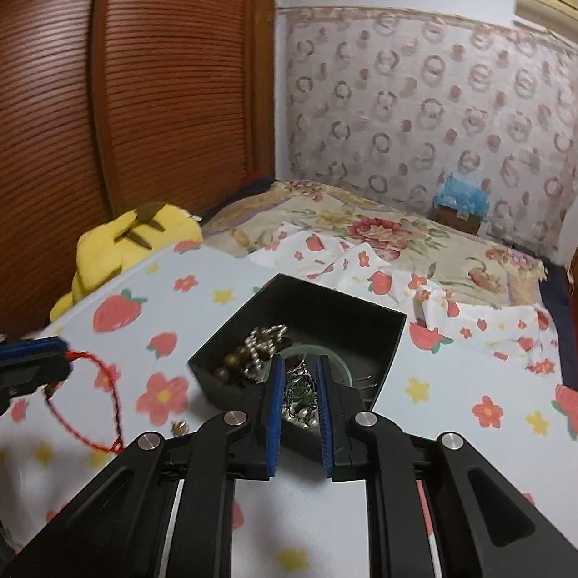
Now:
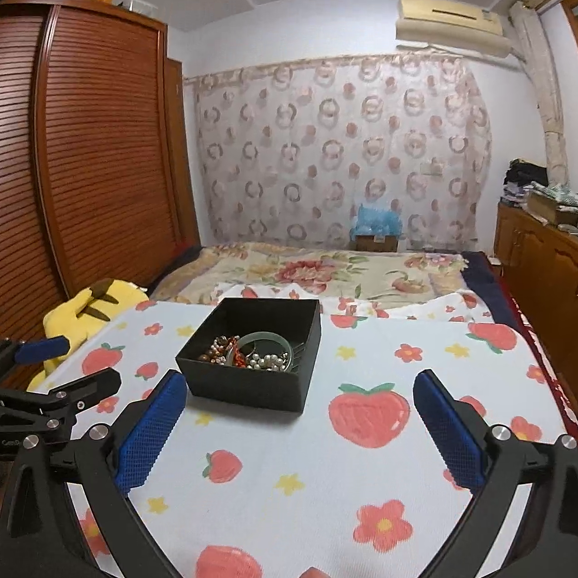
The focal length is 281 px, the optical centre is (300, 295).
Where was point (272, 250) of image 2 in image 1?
[349, 199]
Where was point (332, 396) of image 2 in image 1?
hidden
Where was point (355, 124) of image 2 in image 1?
[460, 88]
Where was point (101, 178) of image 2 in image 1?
[169, 94]
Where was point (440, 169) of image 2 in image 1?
[539, 162]
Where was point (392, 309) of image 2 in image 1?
[465, 305]
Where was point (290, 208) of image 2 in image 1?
[376, 159]
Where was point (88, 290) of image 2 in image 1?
[133, 213]
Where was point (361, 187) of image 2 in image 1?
[454, 155]
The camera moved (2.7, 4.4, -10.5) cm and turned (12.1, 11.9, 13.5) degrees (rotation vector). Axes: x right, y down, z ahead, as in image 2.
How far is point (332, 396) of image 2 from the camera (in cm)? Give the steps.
Match in image 1: hidden, so can't triangulate
Estimated depth: about 27.5 cm
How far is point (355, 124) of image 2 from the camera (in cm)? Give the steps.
Match in image 1: (460, 88)
Lens distortion: too large to triangulate
Estimated depth: about 174.4 cm
